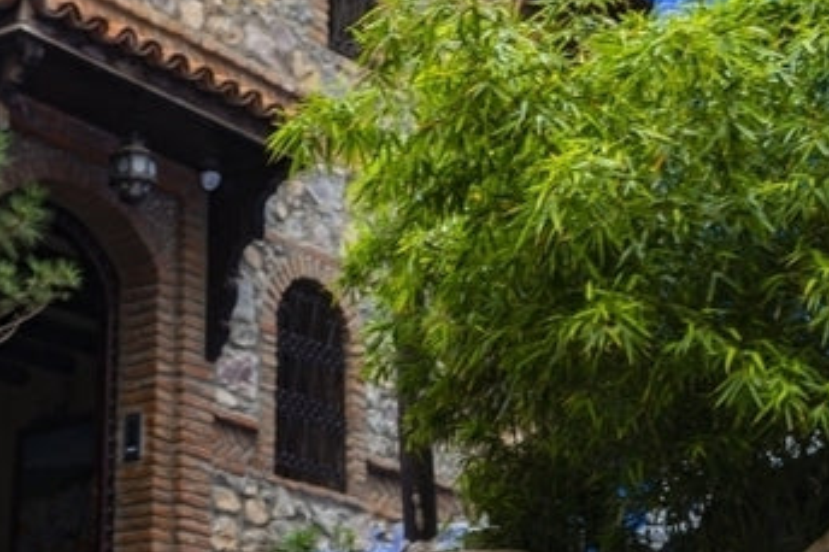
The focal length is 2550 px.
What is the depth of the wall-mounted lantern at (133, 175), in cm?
868.0
